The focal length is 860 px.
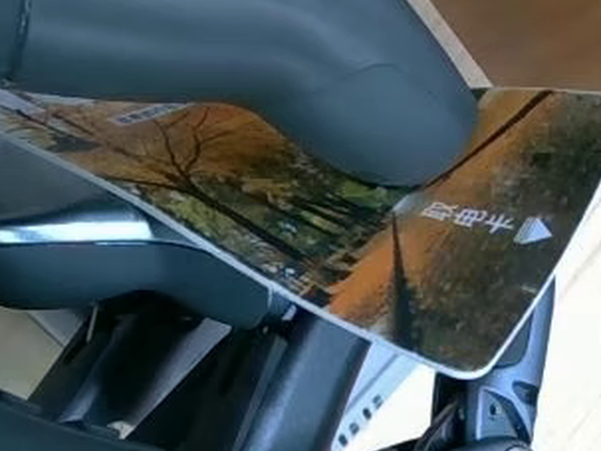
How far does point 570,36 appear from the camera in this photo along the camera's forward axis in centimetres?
18.6

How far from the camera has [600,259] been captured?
0.238 m

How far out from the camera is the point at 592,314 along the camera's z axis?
237mm

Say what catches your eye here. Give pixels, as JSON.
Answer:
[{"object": "ID card", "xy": [409, 231]}]

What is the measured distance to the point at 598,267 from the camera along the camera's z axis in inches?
9.37

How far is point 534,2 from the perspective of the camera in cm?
18.9

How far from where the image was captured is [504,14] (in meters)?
0.200
